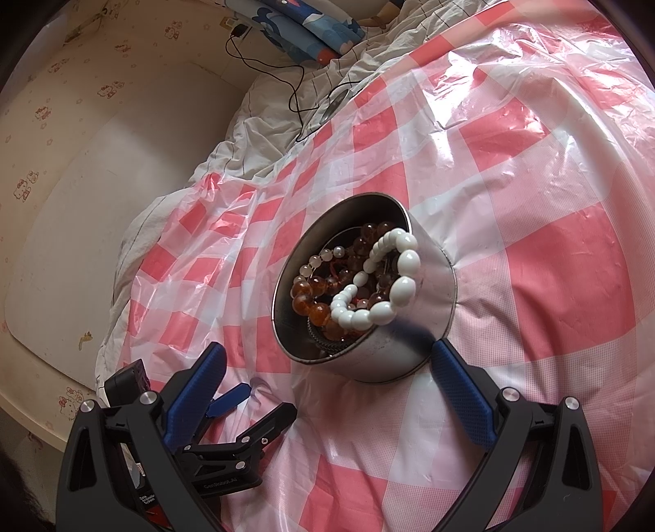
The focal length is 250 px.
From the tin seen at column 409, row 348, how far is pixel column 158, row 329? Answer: The actual distance between the tin seen at column 409, row 348 and pixel column 158, row 329 is close to 14.1 inches.
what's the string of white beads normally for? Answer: Wearing as jewelry.
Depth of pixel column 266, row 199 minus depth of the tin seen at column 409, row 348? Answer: In this image, pixel column 266, row 199 is behind the tin seen at column 409, row 348 by roughly 12.9 inches.
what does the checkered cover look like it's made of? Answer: It looks like thin, shiny plastic sheeting.
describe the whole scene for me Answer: A round metal container holding white, brown and amber-colored beads sits tilted on a wrinkled pink and white checkered plastic cover. Black gripper parts with blue pads show at the bottom, on either side of the container. Behind it are some pale fabric, a thin black cable and a light surface with small brown prints.
